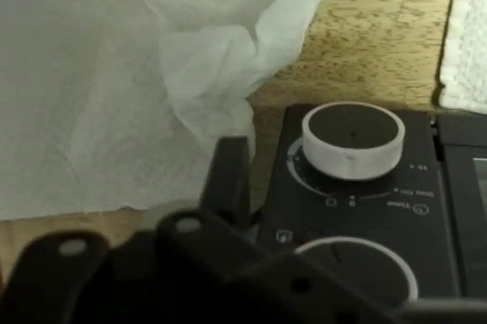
Say the top dial @ <365, 270> is blown leftward. Does it drift toward the middle or the edge of the image? The middle
If a spotlight crossed the photo starting at the right edge, would it light the bottom dial @ <353, 141> before or after lighting the centre? Before
If the photo were read like a map with north at the top, which of the bottom dial @ <353, 141> or the top dial @ <365, 270> would be further north? The bottom dial
